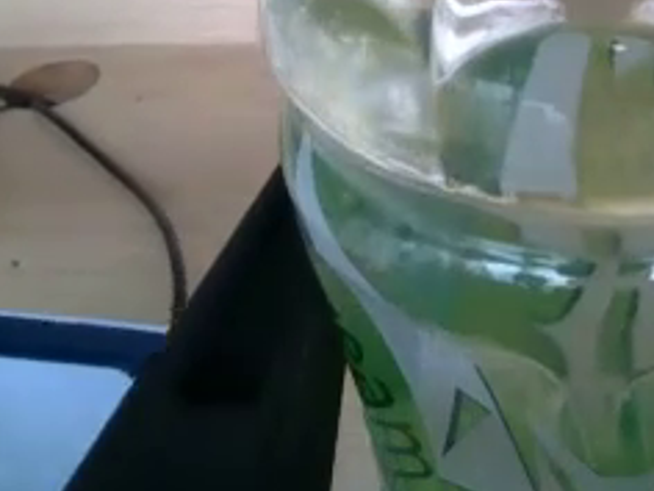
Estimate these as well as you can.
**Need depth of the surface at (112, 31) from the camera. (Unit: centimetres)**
55.0 centimetres

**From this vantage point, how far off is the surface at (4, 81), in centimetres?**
54.6 centimetres

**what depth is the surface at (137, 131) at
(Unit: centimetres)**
48.4 centimetres

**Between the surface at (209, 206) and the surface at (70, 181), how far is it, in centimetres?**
7.5 centimetres

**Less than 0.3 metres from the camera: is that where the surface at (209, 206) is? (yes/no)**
no

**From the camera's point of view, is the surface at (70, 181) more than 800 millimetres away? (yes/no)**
no

